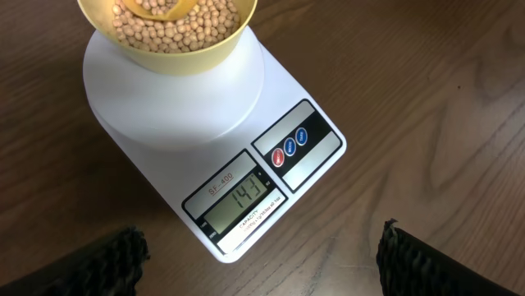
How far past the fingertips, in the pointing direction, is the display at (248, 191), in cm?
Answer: roughly 10.8 cm
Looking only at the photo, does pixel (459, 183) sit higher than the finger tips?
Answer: yep
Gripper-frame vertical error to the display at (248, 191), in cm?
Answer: down: 5.5 cm
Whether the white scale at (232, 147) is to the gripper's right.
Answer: nope
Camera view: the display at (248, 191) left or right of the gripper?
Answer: left
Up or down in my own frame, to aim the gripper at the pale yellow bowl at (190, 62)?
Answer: up
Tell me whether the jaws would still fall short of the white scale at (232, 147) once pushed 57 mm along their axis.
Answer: yep
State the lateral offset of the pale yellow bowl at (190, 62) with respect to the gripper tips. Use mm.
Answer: left: 48 mm
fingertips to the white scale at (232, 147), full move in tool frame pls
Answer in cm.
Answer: left: 2.6 cm, down: 2.4 cm and forward: 12.7 cm
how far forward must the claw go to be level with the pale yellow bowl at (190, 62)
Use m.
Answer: roughly 0.108 m
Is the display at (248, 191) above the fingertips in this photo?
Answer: yep
